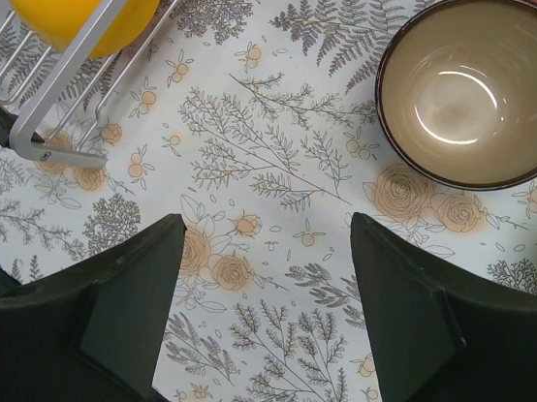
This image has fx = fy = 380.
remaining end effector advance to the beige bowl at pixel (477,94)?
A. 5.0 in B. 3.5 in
A

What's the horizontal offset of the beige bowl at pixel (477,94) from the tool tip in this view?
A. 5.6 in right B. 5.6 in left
A

